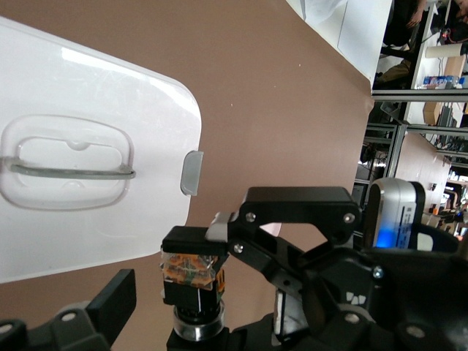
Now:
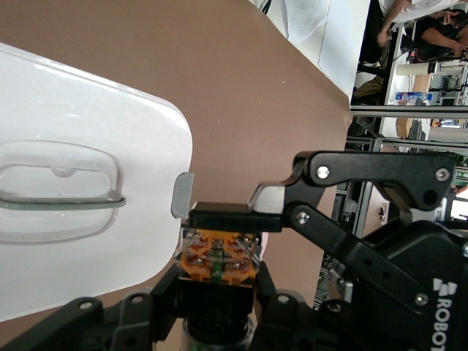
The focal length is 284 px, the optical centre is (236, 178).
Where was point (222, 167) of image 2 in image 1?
[236, 150]
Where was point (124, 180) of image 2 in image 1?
[135, 156]
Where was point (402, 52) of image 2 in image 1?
[432, 32]
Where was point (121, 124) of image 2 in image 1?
[132, 102]
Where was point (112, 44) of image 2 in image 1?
[127, 28]
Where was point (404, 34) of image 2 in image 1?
[436, 13]
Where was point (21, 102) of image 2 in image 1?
[39, 78]
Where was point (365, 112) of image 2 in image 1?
[388, 97]
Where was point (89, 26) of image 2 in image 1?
[104, 10]
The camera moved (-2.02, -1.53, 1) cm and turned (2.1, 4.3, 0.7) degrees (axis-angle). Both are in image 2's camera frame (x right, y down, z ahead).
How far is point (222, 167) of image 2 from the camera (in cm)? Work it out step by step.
Match in image 1: (236, 150)
Lens distortion: small
Without the rotation = (236, 150) rotated by (-2.1, -4.3, -0.7) degrees = (214, 161)
Parallax in x = 214 - 222 = -8 px, too small to triangulate
Depth: about 66.4 cm
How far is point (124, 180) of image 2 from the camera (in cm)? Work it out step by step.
Match in image 1: (135, 156)
Lens distortion: small
Without the rotation = (135, 156) rotated by (-2.1, -4.3, -0.7) degrees = (110, 167)
Parallax in x = 110 - 124 = -14 px
Pixels from centre = 110 - 236 = -126 px
Depth = (focal length * move right - pixels from centre * move ahead) / parallax = (284 * (-2.02) - (-126) * 1) / (-14) = (-573.68 - (-126)) / (-14) = -447.68 / (-14) = 32.0 cm
